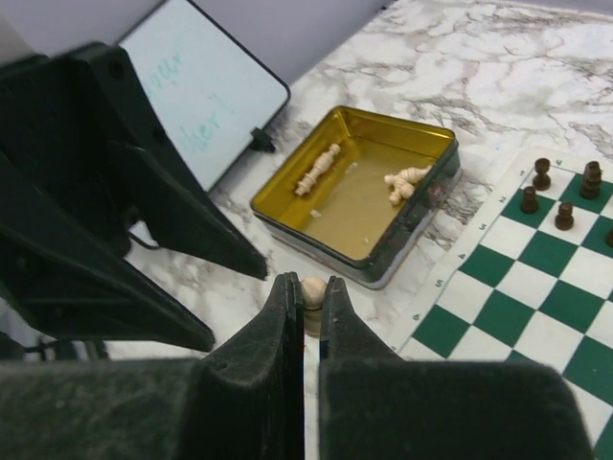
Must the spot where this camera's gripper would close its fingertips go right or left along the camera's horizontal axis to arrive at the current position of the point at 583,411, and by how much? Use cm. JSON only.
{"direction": "right", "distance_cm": 19.0}

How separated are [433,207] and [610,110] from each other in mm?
210

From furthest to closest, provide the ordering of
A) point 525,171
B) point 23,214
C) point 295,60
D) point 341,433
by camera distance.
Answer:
point 295,60 → point 525,171 → point 23,214 → point 341,433

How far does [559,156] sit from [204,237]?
0.367m

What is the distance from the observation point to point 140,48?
1.788 feet

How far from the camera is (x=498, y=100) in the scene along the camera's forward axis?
477 millimetres

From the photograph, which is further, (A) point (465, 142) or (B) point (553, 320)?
(A) point (465, 142)

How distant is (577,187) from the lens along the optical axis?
0.372 meters

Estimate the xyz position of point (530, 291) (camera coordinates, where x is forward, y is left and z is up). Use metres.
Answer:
(0.336, -0.188, -0.052)

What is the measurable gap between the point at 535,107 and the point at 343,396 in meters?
0.509

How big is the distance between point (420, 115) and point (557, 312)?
29.3cm

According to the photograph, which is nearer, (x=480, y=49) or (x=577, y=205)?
(x=577, y=205)

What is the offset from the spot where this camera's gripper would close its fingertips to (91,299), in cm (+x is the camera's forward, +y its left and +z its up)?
(2.4, 9.1, -0.8)

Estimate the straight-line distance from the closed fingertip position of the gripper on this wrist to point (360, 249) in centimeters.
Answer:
28.7

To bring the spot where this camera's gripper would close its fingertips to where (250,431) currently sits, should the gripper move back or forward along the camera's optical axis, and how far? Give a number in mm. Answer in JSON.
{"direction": "back", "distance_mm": 96}

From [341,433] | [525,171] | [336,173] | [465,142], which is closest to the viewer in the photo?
[341,433]

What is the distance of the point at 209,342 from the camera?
0.172m

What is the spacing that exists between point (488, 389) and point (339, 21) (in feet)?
2.590

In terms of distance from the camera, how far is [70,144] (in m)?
0.185

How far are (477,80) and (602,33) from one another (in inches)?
5.93

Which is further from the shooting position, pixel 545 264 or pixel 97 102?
pixel 545 264

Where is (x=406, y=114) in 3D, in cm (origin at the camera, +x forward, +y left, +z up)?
(52.7, -12.9, 14.8)

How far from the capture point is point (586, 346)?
0.972 feet

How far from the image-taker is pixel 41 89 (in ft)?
0.557

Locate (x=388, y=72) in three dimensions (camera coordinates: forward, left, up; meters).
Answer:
(0.593, -0.119, 0.227)

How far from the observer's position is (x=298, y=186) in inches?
19.97

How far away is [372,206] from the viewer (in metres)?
0.458
